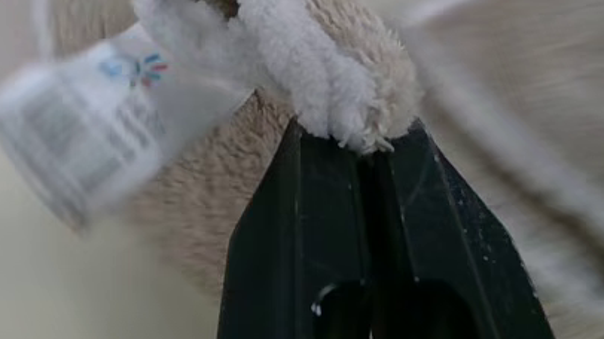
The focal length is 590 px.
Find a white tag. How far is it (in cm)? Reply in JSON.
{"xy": [143, 109], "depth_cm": 10.7}
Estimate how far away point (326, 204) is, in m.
0.066
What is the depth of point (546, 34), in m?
0.243
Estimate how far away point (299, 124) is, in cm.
7.6
